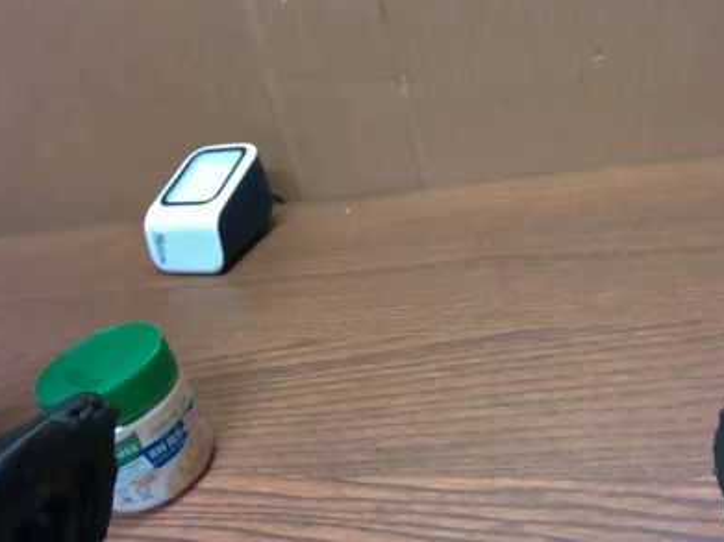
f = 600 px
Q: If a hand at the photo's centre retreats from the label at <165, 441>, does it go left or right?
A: right
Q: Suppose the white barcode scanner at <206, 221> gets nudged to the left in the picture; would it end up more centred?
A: no
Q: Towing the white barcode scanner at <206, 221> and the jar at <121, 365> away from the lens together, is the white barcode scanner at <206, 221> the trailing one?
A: no
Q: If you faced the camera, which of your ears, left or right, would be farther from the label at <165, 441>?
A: left
